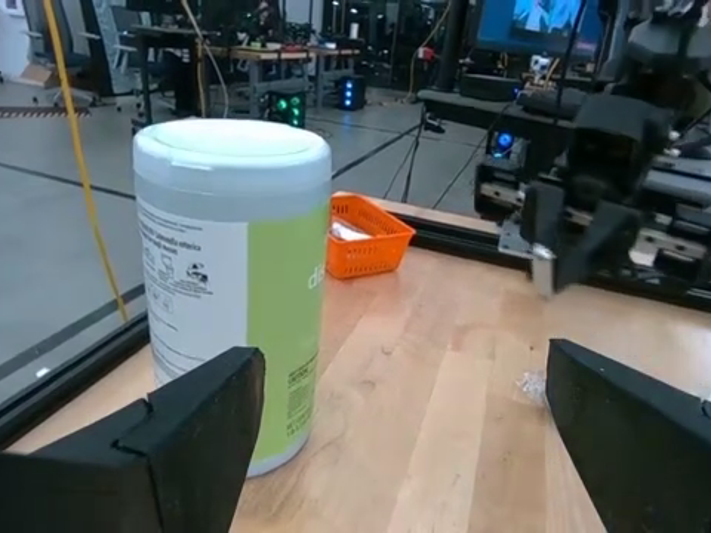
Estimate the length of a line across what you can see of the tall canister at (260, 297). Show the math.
Actual span ≈ 9.9 cm
Edges: (147, 297), (322, 297)
Apparent span = 322 - 147 = 175 px
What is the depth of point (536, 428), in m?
0.387
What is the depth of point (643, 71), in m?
0.353
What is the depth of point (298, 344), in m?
0.292
